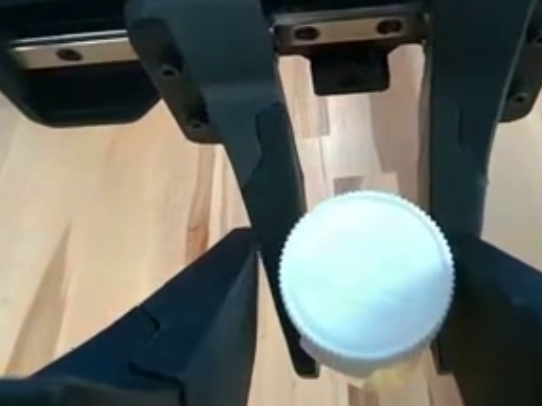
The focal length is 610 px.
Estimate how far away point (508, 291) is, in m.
0.077
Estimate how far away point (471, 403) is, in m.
0.088
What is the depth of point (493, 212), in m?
0.398
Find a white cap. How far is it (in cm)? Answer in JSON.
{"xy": [367, 257], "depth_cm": 8.8}
